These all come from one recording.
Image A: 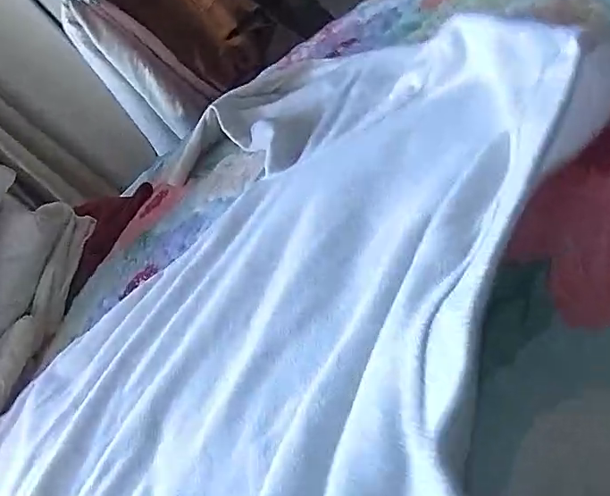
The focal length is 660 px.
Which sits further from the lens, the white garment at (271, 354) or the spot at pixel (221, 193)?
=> The spot at pixel (221, 193) is further.
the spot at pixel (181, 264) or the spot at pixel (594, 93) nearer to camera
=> The spot at pixel (594, 93) is nearer.
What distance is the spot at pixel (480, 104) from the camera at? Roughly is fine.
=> Roughly 27 cm.
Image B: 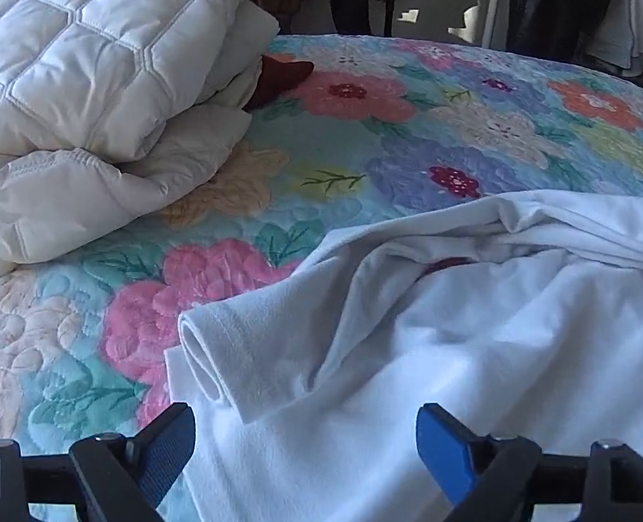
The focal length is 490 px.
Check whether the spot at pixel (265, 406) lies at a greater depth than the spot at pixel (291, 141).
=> no
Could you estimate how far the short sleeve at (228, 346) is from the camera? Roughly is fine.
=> Roughly 22 cm from the viewpoint.
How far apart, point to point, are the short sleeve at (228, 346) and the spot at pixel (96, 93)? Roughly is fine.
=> I'd say 20 cm.
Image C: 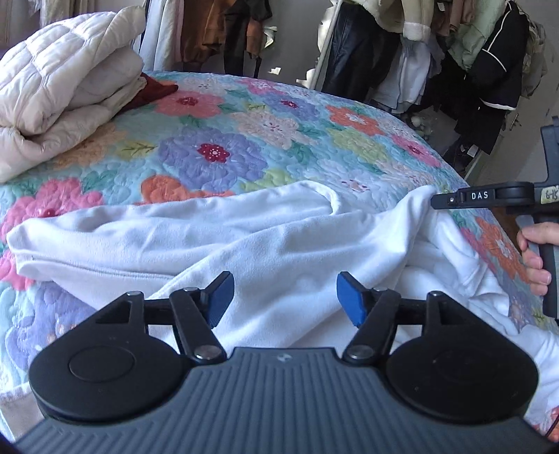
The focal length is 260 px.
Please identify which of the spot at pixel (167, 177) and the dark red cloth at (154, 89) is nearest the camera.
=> That would be the spot at pixel (167, 177).
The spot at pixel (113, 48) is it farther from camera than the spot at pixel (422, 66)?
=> no
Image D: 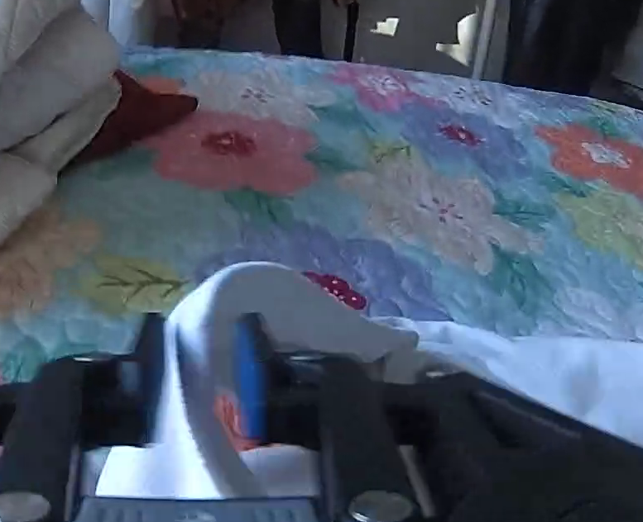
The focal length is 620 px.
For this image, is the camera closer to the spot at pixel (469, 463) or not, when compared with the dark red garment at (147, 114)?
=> yes
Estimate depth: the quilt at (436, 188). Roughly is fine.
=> Estimated at 53 cm.
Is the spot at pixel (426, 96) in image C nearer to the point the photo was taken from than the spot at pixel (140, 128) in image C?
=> no
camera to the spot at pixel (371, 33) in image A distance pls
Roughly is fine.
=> The depth is 65 cm.
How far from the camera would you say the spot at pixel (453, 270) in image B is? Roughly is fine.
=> Roughly 33 cm.
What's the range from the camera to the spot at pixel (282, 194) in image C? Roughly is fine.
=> Close to 30 cm.
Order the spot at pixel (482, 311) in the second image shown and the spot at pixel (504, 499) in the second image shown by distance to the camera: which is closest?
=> The spot at pixel (504, 499) in the second image shown is in front.
